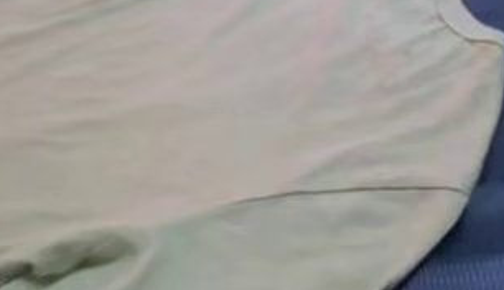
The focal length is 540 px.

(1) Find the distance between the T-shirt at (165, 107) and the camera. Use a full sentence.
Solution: Relative to the camera, the T-shirt at (165, 107) sits at a depth of 37.1cm.
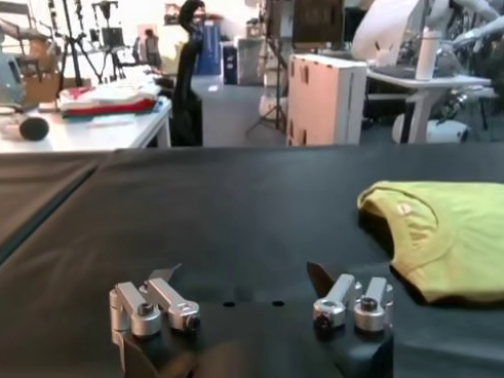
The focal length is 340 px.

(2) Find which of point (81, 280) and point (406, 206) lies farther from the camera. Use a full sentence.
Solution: Of point (81, 280) and point (406, 206), the camera is farther from point (406, 206).
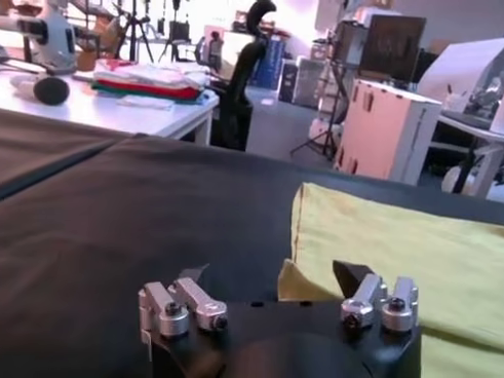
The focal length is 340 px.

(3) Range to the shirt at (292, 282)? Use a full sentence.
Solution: In camera coordinates, the shirt at (292, 282) has a depth of 27.3cm.
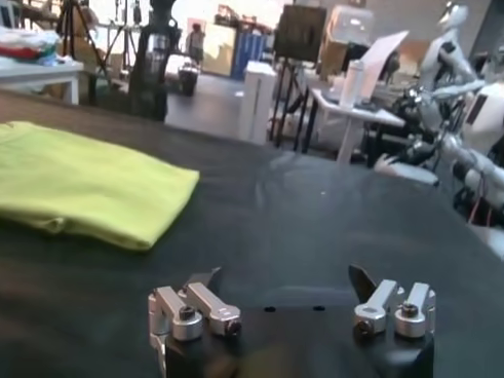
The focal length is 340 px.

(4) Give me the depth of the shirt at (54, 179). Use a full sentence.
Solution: The distance between the lens and the shirt at (54, 179) is 39.0cm.
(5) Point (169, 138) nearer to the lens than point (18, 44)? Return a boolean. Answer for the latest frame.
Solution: true
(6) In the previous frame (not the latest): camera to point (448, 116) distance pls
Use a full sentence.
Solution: Relative to the camera, point (448, 116) sits at a depth of 154.8cm.
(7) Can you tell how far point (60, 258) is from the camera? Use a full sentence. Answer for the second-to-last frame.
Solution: As far as I can tell, point (60, 258) is 27.8cm from the camera.
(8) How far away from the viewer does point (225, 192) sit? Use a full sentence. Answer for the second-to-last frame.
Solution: The photo places point (225, 192) at a depth of 43.9cm.
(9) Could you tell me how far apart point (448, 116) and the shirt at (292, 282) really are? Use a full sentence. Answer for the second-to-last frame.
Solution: The segment joining point (448, 116) and the shirt at (292, 282) has a length of 161.1cm.
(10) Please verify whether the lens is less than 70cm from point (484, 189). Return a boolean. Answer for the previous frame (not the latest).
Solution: false
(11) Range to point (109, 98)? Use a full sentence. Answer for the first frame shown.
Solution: Looking through the camera, point (109, 98) is about 40.0cm away.
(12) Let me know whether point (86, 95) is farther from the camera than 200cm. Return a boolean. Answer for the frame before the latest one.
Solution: false
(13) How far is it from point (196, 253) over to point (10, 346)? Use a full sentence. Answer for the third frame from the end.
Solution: The real-world distance between point (196, 253) and point (10, 346) is approximately 19.5cm.
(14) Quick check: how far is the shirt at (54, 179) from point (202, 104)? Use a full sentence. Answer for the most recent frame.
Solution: Point (202, 104) lies at a distance from the shirt at (54, 179) of about 465.9cm.
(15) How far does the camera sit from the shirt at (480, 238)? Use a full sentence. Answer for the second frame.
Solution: The distance from the camera to the shirt at (480, 238) is 36.6cm.
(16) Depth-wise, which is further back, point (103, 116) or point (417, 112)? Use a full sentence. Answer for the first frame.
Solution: Comparing point (417, 112) and point (103, 116), the more distant object is point (103, 116).
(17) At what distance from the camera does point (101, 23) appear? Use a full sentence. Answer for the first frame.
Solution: The z-distance from the camera to point (101, 23) is 49.4cm.
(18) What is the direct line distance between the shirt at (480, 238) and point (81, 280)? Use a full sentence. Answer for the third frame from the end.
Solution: Measured in 3D, the distance from the shirt at (480, 238) to point (81, 280) is 42.4cm.
